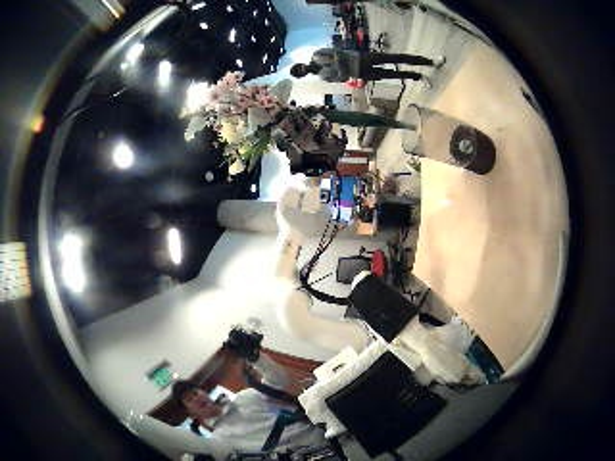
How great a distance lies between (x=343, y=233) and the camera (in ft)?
8.85

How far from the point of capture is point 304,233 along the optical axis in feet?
1.55

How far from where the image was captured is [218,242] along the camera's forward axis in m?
3.04

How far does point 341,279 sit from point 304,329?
1.96 meters

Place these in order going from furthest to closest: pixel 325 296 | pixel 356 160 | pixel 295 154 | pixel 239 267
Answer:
1. pixel 356 160
2. pixel 239 267
3. pixel 325 296
4. pixel 295 154

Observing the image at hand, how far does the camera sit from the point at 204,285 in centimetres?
215.9

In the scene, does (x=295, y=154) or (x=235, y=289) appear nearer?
(x=295, y=154)

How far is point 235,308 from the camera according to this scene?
1823 millimetres

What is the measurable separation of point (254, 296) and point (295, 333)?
197.4cm

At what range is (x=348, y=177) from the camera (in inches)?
72.74

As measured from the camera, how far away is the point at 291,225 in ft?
1.57

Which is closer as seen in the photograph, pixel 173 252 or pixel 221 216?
pixel 173 252

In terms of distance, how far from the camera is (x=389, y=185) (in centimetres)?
234.0

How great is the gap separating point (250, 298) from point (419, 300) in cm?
229.0

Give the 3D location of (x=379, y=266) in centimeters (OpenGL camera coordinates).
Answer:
(99.2, -50.7, -171.3)

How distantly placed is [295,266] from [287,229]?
4.79 inches

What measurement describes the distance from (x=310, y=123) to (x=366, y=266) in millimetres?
2289

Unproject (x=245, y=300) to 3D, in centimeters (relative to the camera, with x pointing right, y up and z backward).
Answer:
(-86.8, -110.4, -194.0)

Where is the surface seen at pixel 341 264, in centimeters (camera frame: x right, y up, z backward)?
(61.2, -59.6, -224.8)

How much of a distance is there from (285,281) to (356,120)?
465 mm

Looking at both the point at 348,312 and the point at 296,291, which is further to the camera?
the point at 348,312

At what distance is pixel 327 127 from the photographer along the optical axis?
0.881 ft

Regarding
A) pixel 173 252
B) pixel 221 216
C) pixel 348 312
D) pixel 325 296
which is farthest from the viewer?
pixel 221 216
